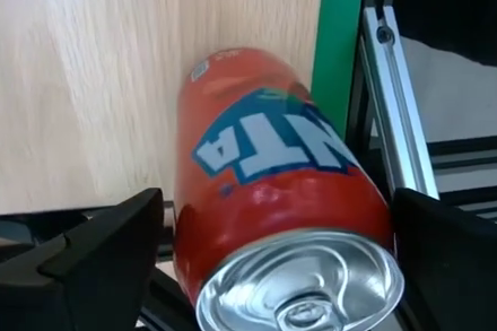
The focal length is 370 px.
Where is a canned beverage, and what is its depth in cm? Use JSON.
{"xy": [290, 277], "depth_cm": 9.0}
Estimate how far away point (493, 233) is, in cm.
7.4
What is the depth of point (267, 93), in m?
0.129
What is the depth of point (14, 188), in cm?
18.6
